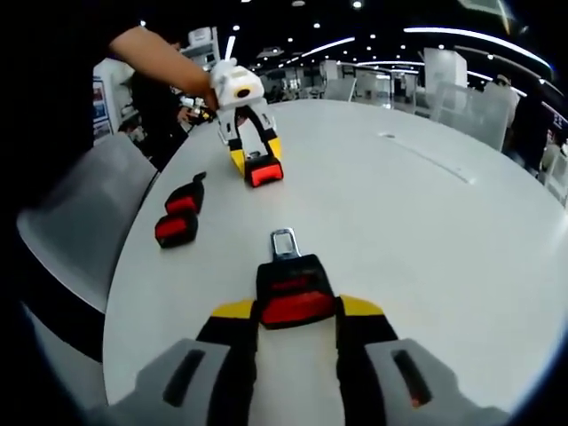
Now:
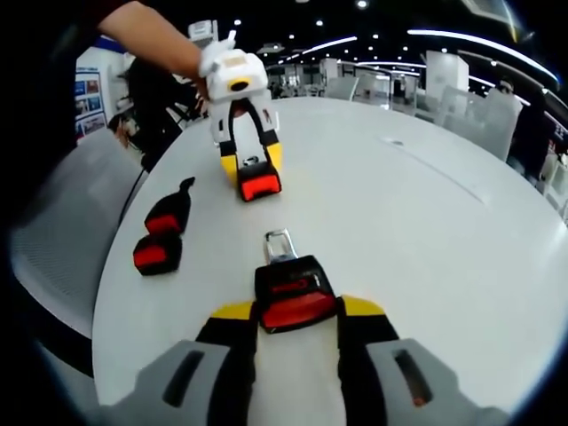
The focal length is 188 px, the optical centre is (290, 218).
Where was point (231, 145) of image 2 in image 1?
[238, 141]
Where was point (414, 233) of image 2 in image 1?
[399, 206]
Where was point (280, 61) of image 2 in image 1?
[281, 65]
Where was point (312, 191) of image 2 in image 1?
[310, 177]
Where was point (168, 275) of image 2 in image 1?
[185, 246]
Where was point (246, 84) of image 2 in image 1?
[248, 92]
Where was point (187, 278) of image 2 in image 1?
[203, 246]
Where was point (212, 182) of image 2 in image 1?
[222, 173]
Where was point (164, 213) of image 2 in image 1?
[183, 196]
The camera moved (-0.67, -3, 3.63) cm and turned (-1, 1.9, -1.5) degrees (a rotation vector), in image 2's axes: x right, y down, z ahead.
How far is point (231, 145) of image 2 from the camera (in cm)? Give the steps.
Match in image 1: (238, 141)
Lens distortion: too large to triangulate
Estimated depth ≈ 22.8 cm
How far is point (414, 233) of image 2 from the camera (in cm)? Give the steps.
Match in image 1: (399, 206)
Lens distortion: too large to triangulate
Estimated depth ≈ 16.6 cm
